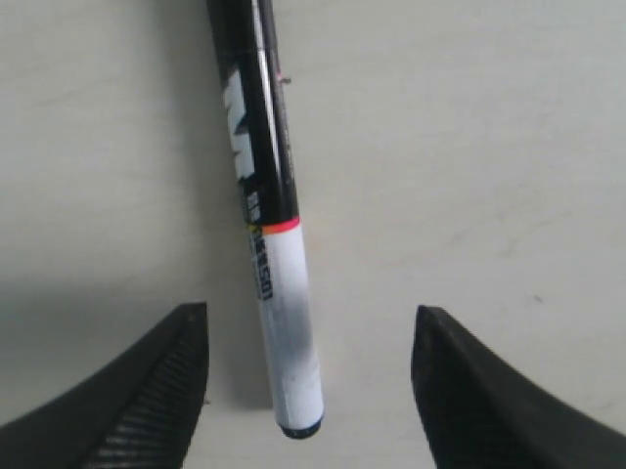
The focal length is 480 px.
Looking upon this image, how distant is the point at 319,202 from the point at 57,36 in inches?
3.01

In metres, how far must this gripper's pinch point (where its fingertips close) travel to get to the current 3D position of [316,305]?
0.03

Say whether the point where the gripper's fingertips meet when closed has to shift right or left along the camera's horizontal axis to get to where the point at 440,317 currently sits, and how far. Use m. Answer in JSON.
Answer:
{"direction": "right", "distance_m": 0.028}

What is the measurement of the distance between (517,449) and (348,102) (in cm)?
8.7

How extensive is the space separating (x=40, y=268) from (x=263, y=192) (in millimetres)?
70

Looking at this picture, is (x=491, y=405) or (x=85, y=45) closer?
(x=491, y=405)

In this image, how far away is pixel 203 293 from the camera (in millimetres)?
141

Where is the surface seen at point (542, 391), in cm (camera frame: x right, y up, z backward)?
(3.9, -3.0, -8.1)

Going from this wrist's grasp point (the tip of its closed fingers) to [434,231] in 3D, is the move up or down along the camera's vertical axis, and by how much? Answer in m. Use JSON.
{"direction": "up", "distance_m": 0.027}

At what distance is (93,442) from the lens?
62 mm

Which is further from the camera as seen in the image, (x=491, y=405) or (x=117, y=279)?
(x=117, y=279)

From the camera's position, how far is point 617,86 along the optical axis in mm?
127

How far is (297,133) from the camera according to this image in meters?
0.13

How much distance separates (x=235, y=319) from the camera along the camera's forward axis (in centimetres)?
14.5

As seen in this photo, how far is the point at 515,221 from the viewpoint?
13.8cm

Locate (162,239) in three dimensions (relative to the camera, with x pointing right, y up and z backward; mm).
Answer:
(-42, -8, -135)

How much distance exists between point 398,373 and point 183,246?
0.08 metres

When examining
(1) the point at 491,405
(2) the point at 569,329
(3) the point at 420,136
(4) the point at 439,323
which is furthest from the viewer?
(2) the point at 569,329

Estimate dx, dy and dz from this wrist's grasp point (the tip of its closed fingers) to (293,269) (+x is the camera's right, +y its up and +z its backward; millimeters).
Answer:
(-6, 17, -6)

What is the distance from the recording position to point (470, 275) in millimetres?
143

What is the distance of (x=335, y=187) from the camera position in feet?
0.43

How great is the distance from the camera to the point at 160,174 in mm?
129

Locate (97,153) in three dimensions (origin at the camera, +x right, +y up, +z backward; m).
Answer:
(-0.056, 0.015, -0.127)

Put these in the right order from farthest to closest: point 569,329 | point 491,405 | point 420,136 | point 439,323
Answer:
point 569,329 > point 420,136 > point 439,323 > point 491,405

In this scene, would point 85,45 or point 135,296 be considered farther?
point 135,296

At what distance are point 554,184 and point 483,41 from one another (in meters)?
0.04

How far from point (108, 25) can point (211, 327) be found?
8.7cm
